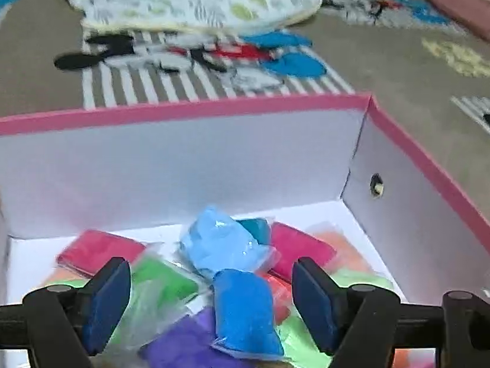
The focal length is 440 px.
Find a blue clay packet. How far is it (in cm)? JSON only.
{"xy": [246, 333], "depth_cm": 22.7}
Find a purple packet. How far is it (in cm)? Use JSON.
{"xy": [184, 357], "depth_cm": 21.6}
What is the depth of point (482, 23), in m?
0.879
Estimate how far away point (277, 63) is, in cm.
60.8
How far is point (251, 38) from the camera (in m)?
0.683
